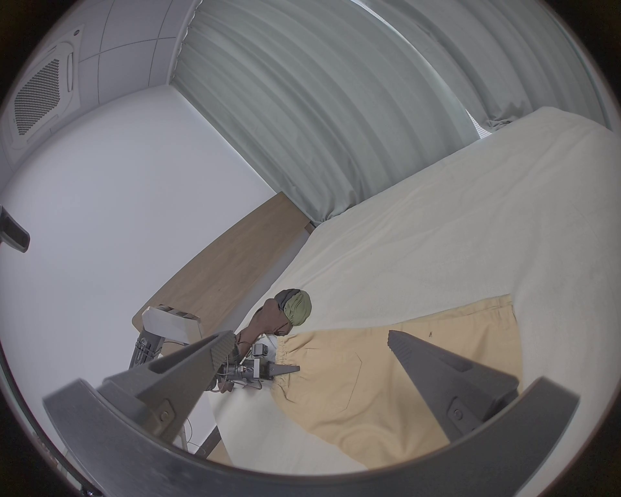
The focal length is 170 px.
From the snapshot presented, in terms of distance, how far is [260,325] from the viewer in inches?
23.25

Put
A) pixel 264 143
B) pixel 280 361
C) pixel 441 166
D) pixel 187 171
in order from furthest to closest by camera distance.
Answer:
pixel 264 143 > pixel 187 171 > pixel 441 166 > pixel 280 361

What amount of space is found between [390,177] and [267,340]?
116.7cm

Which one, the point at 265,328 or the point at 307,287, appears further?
the point at 307,287

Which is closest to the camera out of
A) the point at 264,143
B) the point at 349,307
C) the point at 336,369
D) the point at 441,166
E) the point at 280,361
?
the point at 336,369

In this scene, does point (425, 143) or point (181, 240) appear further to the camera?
point (181, 240)

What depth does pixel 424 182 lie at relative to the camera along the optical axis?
68.6cm

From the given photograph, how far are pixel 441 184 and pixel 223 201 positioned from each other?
54.06 inches

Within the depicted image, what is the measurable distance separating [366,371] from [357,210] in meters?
1.02

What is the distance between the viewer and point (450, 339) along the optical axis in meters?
0.19

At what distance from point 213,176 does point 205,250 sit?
64.9cm

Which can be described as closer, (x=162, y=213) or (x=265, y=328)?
(x=265, y=328)

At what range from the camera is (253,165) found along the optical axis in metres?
1.40

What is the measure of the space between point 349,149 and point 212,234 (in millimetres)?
1111

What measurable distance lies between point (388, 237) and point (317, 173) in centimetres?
90.8

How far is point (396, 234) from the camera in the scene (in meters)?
0.55

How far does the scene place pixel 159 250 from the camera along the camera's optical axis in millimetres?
820

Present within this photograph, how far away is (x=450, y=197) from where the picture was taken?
45.8cm

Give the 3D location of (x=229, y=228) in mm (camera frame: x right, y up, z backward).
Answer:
(-572, 148, -1121)

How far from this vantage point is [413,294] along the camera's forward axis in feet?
1.05

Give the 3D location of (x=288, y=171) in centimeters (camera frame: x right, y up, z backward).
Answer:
(-18.4, 66.4, -135.2)

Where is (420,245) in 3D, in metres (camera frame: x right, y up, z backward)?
(0.309, 0.012, -0.415)

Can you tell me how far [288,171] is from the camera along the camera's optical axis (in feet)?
4.45
